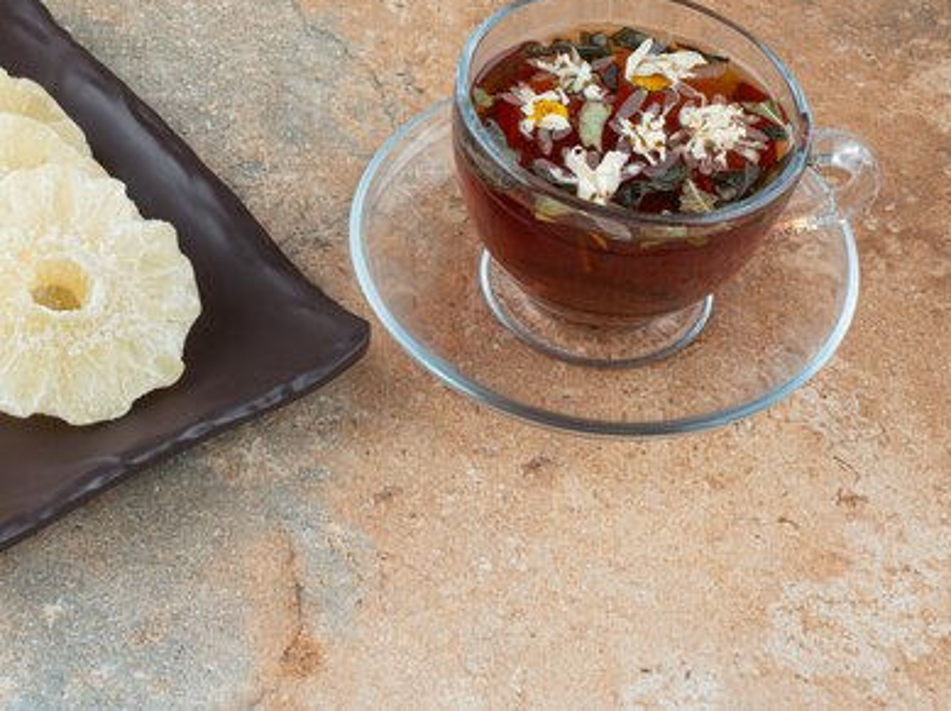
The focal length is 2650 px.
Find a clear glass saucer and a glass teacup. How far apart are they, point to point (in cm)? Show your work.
Clear glass saucer: pixel (565, 394), depth ≈ 70.8 cm
Glass teacup: pixel (609, 245), depth ≈ 67.4 cm
Gap across the image ≈ 4.1 cm
Depth gap = 70.8 − 67.4 = 3.4 cm
Distance = √(gap across the image² + depth gap²) = √(4.1² + 3.4²) = 5.3 cm
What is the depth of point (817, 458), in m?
0.71
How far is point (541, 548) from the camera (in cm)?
68.9
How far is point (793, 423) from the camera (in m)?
0.72
